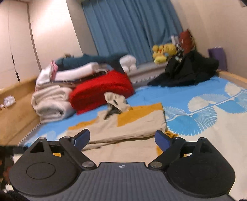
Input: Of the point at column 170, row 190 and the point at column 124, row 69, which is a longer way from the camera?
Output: I'd go with the point at column 124, row 69.
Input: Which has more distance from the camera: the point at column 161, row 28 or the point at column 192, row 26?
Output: The point at column 161, row 28, by depth.
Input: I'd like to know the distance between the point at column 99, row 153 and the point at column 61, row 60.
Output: roughly 115.5 cm
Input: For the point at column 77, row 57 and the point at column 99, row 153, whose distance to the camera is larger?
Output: That would be the point at column 77, row 57.
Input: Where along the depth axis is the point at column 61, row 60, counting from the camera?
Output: Looks like 115.1 cm.
